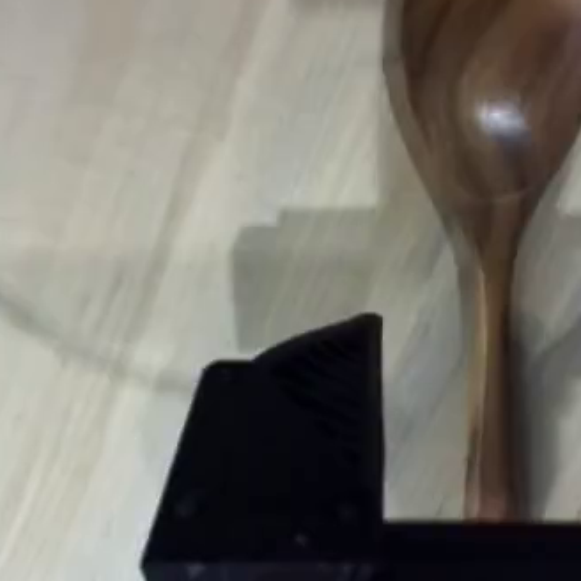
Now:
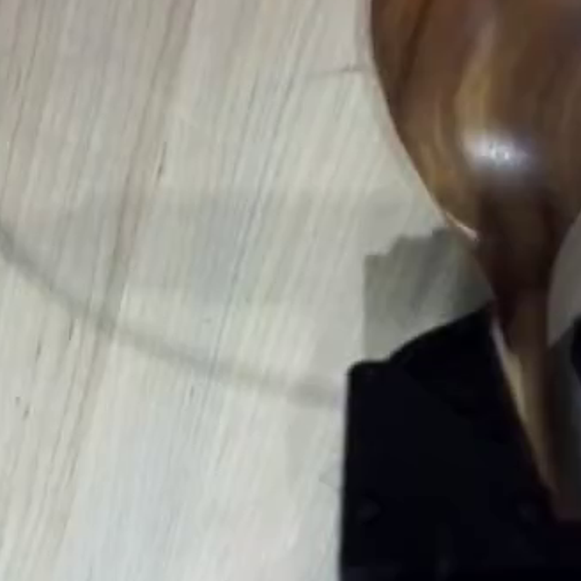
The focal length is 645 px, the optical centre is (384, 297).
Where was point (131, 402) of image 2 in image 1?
[169, 353]
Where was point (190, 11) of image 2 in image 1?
[258, 1]
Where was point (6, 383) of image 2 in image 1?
[48, 334]
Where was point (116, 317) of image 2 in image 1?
[163, 271]
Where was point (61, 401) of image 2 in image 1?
[101, 351]
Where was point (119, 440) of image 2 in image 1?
[153, 390]
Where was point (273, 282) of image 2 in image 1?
[310, 240]
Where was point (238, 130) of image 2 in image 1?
[290, 104]
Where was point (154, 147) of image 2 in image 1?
[215, 116]
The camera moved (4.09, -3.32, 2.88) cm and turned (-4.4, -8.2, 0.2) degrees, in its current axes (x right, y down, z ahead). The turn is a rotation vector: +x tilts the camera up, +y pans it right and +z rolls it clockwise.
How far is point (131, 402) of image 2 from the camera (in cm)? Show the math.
Same point in image 1: (169, 353)
Lens distortion: small
Corrected for the turn = (169, 353) rotated by (4.4, 8.2, -0.2) degrees = (268, 303)
Disparity in x = 268 - 131 = 137 px
Pixels from centre = 268 - 384 = -116 px
Depth = (focal length * move right - pixels from centre * move ahead) / disparity = (645 * 4.09 - (-116) * 2.88) / 137 = (2638.05 - (-334.08)) / 137 = 2972.13 / 137 = 21.7 cm
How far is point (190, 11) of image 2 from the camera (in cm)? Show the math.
Same point in image 1: (258, 1)
Lens distortion: small
Corrected for the turn = (258, 1) rotated by (4.4, 8.2, -0.2) degrees = (348, -55)
Disparity in x = 348 - 190 = 158 px
Pixels from centre = 348 - 384 = -36 px
Depth = (focal length * move right - pixels from centre * move ahead) / disparity = (645 * 4.09 - (-36) * 2.88) / 158 = (2638.05 - (-103.68)) / 158 = 2741.73 / 158 = 17.4 cm
